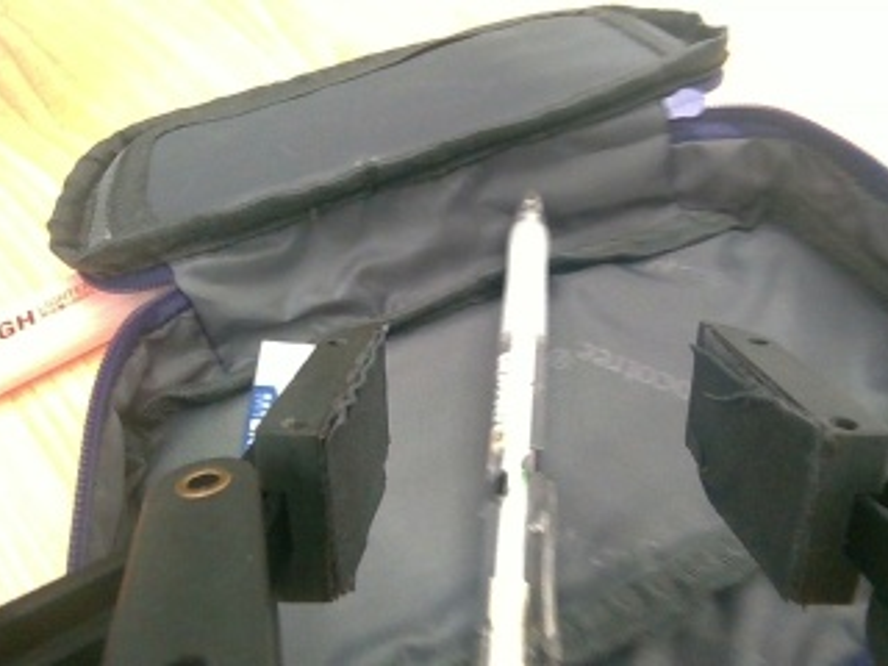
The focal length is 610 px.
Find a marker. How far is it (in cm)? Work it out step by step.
Pixel: (12, 345)
Opposite edges: (5, 312), (36, 377)
Size in pixels = sqrt((36 - 5)^2 + (377 - 312)^2) = 72 px
Physical size ≈ 2.1 cm
Depth = focal length * physical size / size in pixels = 610 * 2.1 / 72 = 17.8 cm
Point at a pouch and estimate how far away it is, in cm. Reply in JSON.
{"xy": [758, 278], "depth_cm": 17.7}
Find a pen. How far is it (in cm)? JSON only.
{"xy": [520, 417], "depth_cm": 14.0}
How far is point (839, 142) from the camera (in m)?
0.160
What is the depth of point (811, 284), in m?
0.173
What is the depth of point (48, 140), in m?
0.246
